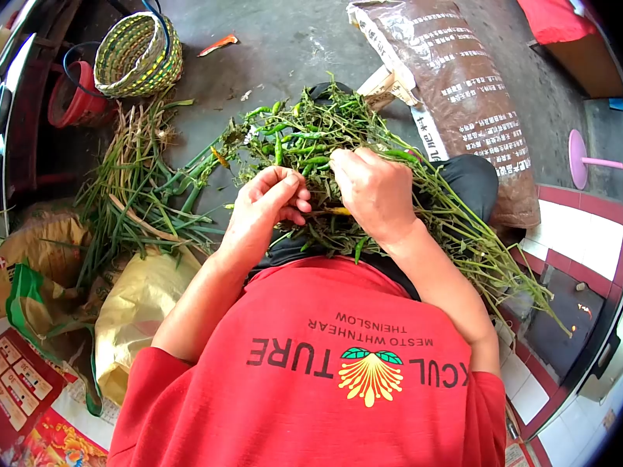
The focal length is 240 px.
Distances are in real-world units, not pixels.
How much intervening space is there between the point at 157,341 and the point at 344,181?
12.48 inches

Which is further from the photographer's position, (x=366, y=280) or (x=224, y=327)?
(x=366, y=280)

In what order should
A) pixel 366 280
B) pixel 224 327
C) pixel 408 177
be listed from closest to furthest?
pixel 224 327
pixel 408 177
pixel 366 280

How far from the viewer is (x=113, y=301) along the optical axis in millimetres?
492

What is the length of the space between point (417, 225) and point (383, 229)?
0.145 feet

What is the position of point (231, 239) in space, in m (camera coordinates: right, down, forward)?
(-0.081, 0.006, 0.235)

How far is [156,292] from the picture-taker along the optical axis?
0.58 m

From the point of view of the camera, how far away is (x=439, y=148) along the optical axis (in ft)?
1.92

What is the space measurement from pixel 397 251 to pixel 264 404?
0.19 metres

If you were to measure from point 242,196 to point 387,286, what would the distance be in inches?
8.38

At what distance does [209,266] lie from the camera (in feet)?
0.80

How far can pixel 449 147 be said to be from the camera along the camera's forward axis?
21.58 inches

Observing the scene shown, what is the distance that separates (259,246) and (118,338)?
1.359 feet

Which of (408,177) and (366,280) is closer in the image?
(408,177)

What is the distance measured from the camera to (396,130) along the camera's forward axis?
28.78 inches

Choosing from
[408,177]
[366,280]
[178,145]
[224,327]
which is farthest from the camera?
[178,145]

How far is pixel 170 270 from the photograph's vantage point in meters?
0.66

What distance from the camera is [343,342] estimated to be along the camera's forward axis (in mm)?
191

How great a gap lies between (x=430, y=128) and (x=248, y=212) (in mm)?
598

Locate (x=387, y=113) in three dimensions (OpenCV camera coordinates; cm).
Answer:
(26.4, -40.8, 72.0)

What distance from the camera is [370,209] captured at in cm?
22.9

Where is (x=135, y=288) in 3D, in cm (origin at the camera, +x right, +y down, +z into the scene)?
(-50.6, 16.0, 54.5)
